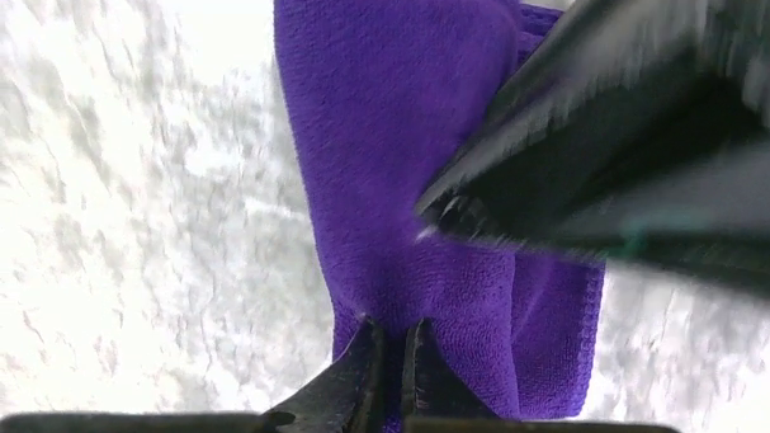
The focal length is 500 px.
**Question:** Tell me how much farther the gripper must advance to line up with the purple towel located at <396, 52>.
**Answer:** 27 mm

